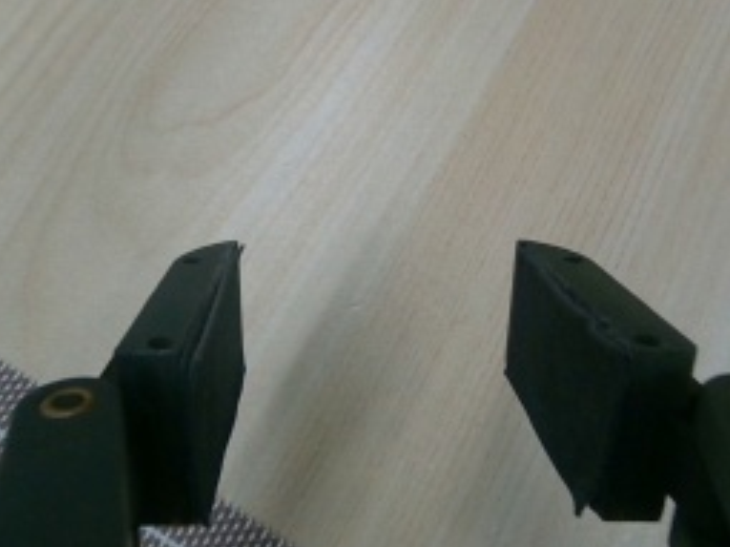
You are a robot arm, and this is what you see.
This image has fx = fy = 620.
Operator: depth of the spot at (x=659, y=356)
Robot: About 7 cm
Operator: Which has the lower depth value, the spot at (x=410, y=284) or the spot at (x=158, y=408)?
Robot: The spot at (x=158, y=408)
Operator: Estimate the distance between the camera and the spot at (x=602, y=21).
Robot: About 17 cm
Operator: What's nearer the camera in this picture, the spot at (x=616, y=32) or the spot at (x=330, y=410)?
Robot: The spot at (x=330, y=410)
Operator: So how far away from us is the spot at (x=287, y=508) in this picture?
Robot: About 14 cm
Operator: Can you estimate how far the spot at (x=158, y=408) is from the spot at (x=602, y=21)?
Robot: About 16 cm
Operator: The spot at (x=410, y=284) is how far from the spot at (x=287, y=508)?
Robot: About 6 cm
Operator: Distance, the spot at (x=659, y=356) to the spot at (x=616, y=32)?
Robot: About 13 cm
